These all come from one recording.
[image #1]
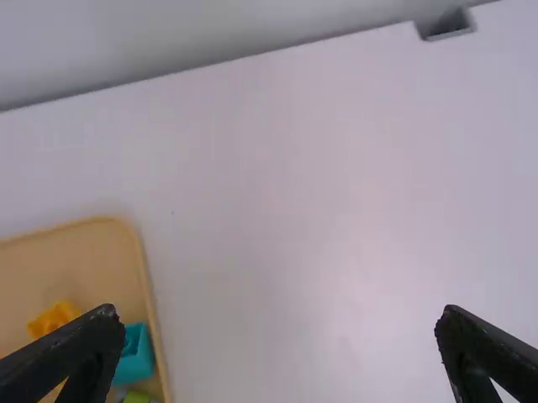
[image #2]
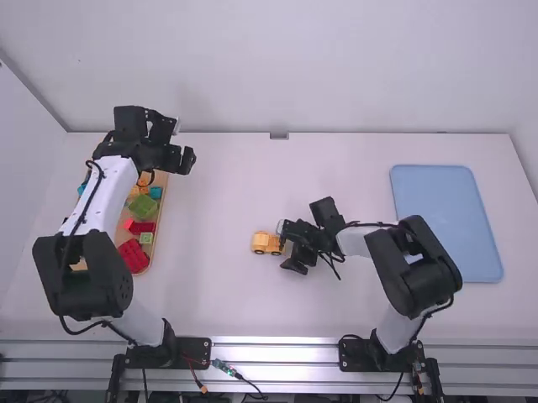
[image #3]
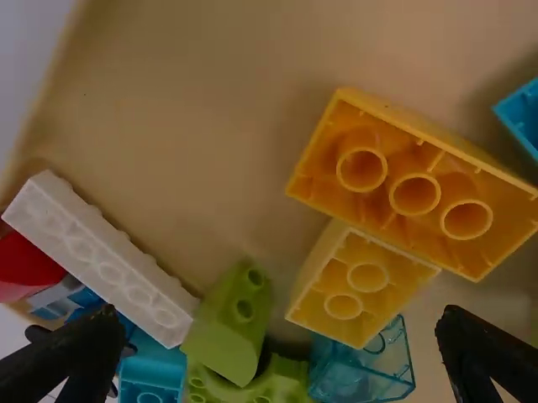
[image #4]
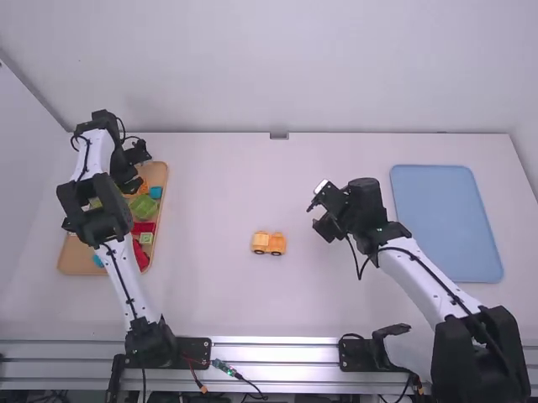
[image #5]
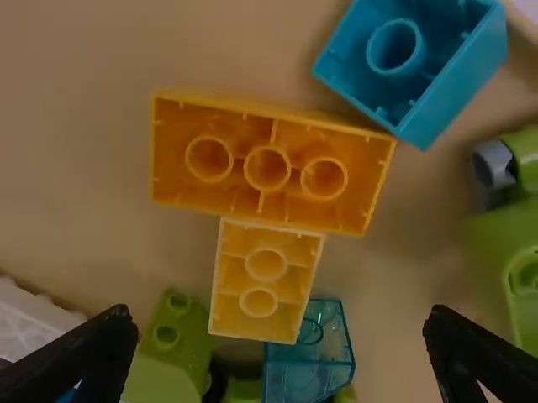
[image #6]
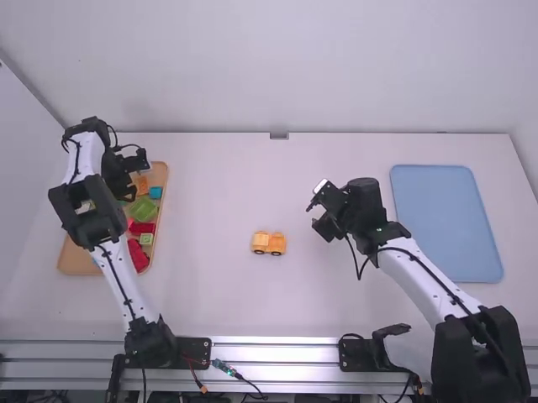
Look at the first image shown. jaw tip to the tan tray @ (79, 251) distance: 0.260 metres.
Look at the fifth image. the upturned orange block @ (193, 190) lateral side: Left.
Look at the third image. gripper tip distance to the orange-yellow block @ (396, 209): 0.047 metres.
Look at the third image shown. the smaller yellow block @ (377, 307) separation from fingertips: 0.040 metres.
